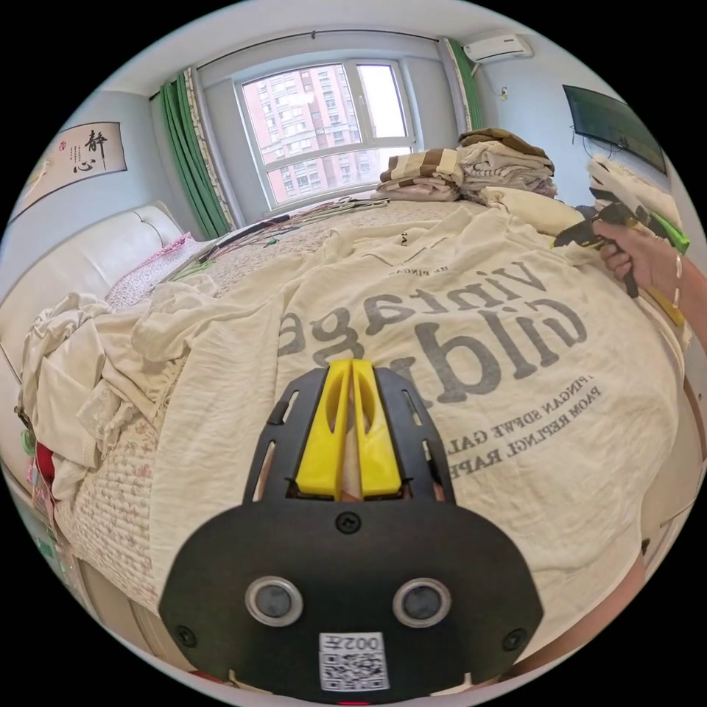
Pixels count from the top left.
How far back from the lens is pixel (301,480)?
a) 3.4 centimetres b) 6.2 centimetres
b) 6.2 centimetres
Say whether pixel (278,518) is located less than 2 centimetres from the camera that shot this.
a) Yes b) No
b) No
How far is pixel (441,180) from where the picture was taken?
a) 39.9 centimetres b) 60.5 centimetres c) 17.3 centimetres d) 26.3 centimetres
b) 60.5 centimetres
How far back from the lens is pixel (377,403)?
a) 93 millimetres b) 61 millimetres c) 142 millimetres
a) 93 millimetres
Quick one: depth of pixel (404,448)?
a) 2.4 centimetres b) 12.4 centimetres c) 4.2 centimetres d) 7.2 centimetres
d) 7.2 centimetres
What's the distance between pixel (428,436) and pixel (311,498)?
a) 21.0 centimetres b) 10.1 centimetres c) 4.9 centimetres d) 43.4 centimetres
c) 4.9 centimetres
